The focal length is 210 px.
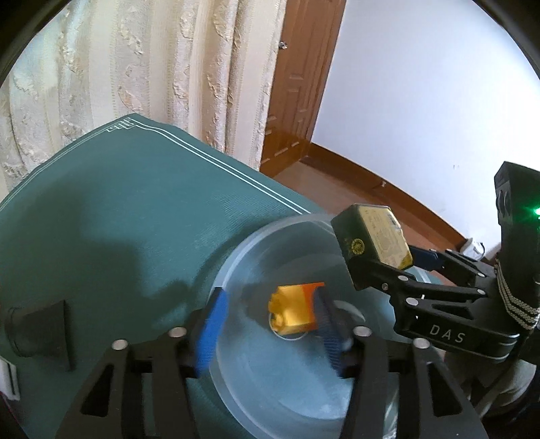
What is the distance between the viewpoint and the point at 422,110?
1005 mm

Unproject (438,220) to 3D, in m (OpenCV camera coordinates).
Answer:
(1.495, -0.155, 1.418)

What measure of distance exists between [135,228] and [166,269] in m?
0.070

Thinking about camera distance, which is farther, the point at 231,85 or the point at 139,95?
the point at 231,85

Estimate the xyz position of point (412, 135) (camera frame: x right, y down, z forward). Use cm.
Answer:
(107.4, -77.2, 117.7)

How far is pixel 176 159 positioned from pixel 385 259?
309 mm

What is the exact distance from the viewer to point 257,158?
35.59 inches

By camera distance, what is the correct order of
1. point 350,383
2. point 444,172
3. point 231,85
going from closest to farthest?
1. point 350,383
2. point 231,85
3. point 444,172

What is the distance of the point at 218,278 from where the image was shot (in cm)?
15.0

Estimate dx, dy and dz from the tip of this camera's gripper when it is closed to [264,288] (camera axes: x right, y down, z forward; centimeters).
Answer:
(-0.6, 1.1, 5.1)

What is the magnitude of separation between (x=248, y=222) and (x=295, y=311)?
12.2 centimetres

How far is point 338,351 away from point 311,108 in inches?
66.35

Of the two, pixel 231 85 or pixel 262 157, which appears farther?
pixel 262 157

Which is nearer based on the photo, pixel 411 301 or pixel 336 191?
pixel 411 301

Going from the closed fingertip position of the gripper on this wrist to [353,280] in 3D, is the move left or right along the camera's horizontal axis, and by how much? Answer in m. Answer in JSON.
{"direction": "right", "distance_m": 0.062}

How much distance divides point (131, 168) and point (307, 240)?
0.924 ft

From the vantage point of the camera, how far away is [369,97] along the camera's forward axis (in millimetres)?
1188

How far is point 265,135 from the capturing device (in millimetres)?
1124

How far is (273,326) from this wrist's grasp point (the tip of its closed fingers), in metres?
0.040

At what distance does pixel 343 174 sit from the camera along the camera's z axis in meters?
1.728

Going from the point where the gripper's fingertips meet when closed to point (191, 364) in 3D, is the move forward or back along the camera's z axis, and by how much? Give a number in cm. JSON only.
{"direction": "back", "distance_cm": 6.9}

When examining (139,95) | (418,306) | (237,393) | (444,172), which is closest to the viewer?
(418,306)

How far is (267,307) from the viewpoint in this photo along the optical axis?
0.172 meters

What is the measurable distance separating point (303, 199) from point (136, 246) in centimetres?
21.8

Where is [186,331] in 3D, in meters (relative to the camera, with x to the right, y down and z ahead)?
(-0.036, 0.040, 0.076)

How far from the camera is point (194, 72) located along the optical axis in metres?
0.410

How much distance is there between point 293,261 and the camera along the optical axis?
0.205 meters
